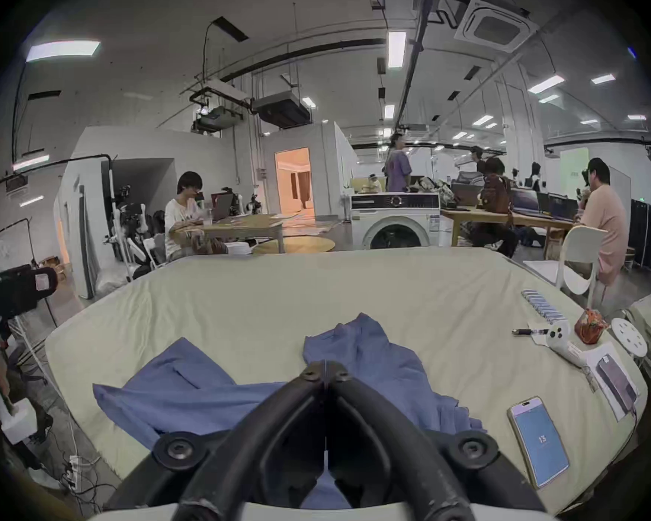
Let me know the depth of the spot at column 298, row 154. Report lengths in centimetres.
605.9cm
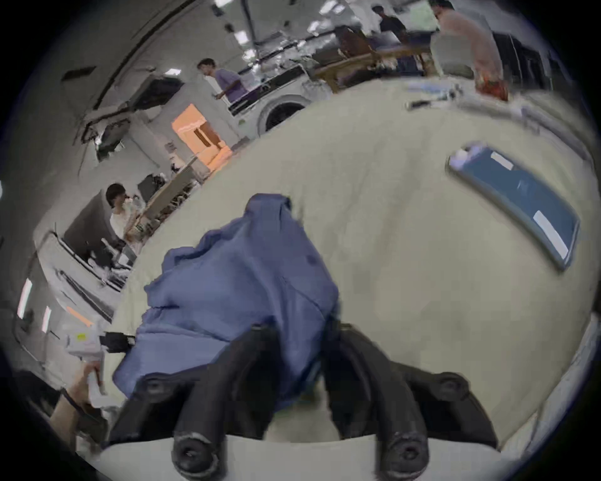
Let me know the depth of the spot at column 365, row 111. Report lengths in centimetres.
30.8cm
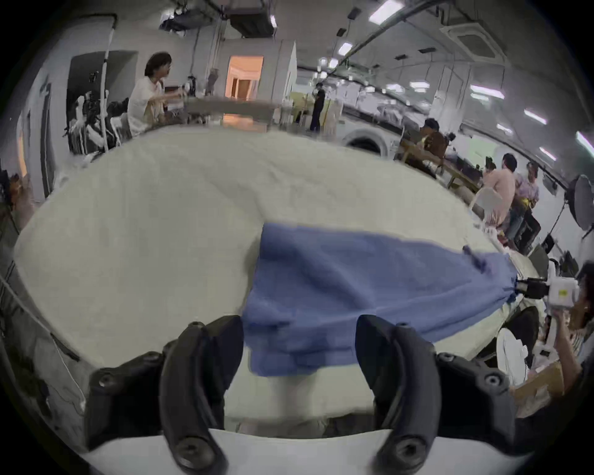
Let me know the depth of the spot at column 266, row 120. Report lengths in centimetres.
108.8cm
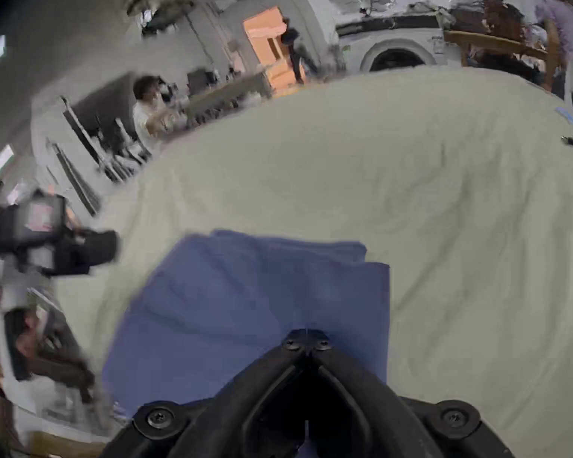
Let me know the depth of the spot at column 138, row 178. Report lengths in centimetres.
81.5cm
